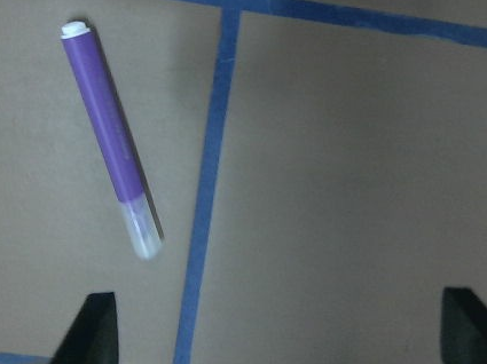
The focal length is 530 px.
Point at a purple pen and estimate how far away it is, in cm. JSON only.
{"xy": [79, 39], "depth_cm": 26.6}
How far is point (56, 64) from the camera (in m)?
0.28
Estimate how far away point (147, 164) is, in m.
0.30
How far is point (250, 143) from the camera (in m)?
0.29
